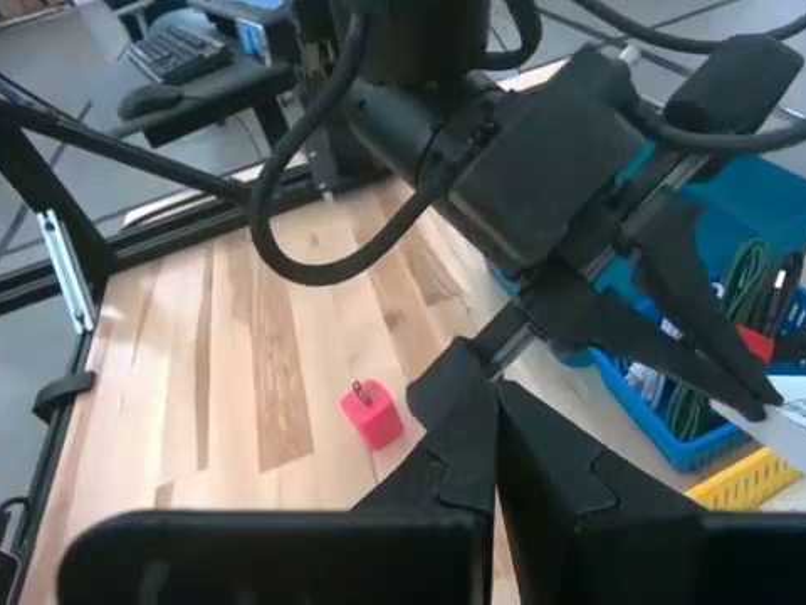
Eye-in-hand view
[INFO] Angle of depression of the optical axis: 40 deg
